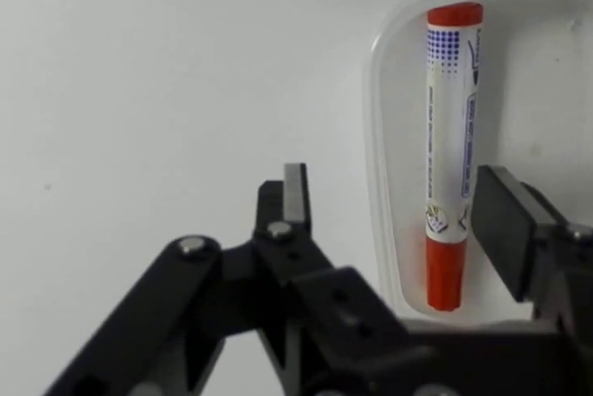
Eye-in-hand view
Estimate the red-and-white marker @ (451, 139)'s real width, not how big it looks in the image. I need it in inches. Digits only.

0.7

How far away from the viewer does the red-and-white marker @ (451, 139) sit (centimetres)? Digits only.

23.2

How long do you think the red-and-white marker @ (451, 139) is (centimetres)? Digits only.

13.0

